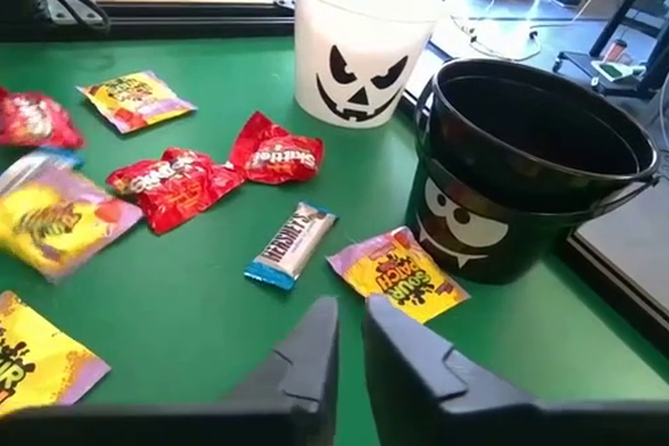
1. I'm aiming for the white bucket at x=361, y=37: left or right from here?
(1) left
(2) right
(2) right
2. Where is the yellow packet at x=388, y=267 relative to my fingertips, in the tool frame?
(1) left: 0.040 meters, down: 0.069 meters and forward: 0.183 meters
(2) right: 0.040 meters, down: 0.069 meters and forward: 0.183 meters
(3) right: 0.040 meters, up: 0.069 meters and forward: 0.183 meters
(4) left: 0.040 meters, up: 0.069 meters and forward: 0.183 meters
(2) right: 0.040 meters, down: 0.069 meters and forward: 0.183 meters
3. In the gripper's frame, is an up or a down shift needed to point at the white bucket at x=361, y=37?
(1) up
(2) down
(1) up
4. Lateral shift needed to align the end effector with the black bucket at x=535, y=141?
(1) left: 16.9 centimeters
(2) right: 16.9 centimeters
(2) right: 16.9 centimeters
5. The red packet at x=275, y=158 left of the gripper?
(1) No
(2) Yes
(2) Yes
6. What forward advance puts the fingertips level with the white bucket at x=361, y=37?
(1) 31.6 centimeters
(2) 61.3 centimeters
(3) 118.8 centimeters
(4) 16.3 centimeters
(1) 31.6 centimeters
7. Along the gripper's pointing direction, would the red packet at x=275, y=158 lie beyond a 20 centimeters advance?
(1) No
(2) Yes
(2) Yes
